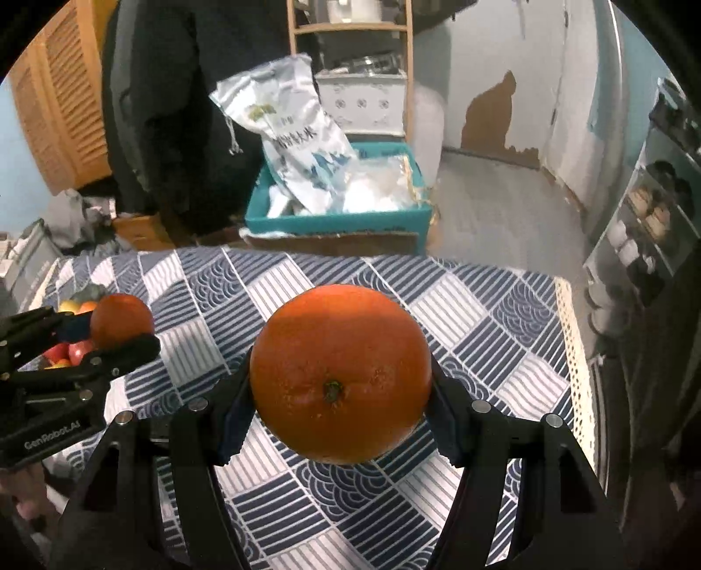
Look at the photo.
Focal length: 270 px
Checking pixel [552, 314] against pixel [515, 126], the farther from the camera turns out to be pixel [515, 126].
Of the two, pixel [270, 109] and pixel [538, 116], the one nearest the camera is pixel [270, 109].
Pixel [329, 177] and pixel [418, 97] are 615 mm apart.
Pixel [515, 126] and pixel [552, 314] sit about 1469 mm from each other.
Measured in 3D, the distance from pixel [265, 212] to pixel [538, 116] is 1610 mm.
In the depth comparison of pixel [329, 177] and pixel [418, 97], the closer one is pixel [329, 177].
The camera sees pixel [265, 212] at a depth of 547 mm.
